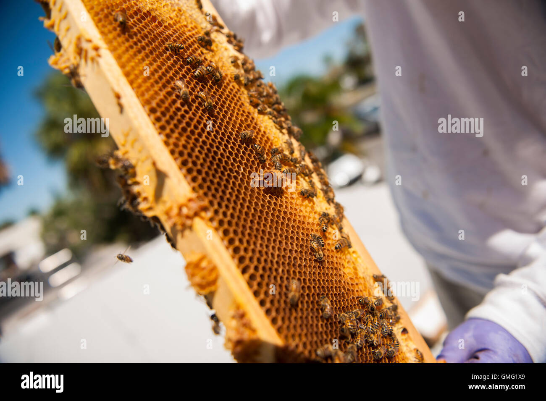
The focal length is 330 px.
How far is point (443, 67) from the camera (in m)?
0.44
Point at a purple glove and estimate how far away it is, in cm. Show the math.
Position in the image: (482, 344)
Endpoints: (444, 342), (526, 349)
Apparent size = √((526 - 444)² + (349 - 342)²) = 82 px
Actual size ≈ 9.5 cm
Distance = focal length × actual size / apparent size = 330 × 9.5 / 82 = 38.2 cm
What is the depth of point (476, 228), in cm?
45.0
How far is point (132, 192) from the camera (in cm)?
28.9
